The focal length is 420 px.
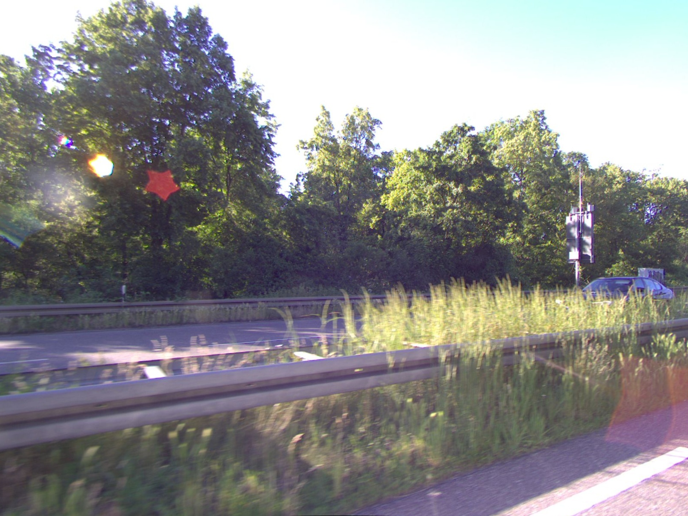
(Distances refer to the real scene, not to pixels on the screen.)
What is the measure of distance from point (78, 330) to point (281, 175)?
4477 centimetres

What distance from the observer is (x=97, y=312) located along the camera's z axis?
43.3 feet

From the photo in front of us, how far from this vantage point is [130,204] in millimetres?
16598

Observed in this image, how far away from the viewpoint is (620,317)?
6.24 meters

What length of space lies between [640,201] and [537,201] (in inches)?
1520

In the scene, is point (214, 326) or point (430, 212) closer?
point (214, 326)

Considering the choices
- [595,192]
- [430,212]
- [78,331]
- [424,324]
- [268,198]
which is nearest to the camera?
[424,324]

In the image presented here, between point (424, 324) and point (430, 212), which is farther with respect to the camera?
point (430, 212)

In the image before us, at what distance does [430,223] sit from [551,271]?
15.7 m

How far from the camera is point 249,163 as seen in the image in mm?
19211

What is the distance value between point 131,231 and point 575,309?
17.3 metres

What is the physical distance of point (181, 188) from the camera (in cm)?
1892

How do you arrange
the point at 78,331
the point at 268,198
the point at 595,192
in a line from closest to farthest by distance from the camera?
the point at 78,331 → the point at 268,198 → the point at 595,192

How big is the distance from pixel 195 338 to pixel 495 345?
24.6 ft

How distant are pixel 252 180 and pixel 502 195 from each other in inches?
572

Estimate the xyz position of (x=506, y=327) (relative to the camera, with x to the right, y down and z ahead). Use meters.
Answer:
(1.92, 0.78, 5.01)

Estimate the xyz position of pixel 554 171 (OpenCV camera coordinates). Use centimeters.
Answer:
(1518, -600, 3059)

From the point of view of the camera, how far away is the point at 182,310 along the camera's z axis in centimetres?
1394

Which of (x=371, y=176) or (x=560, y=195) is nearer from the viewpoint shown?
(x=560, y=195)

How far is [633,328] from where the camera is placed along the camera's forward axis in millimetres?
5979

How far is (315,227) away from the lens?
21.8 m

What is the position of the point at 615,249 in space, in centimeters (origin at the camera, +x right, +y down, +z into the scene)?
(2150, -68, 3356)

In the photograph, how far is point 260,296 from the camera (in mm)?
15300
